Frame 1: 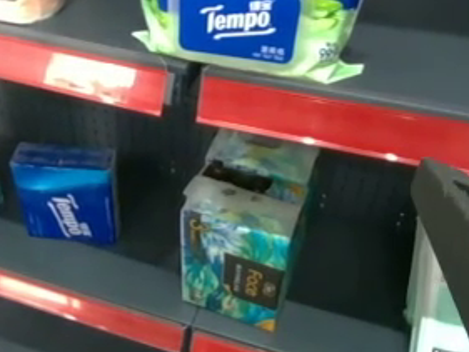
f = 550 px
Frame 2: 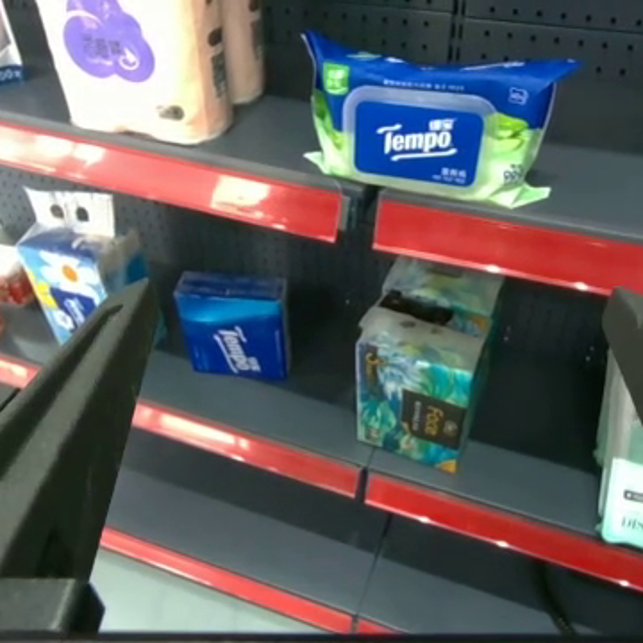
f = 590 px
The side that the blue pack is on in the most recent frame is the right.
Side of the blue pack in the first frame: left.
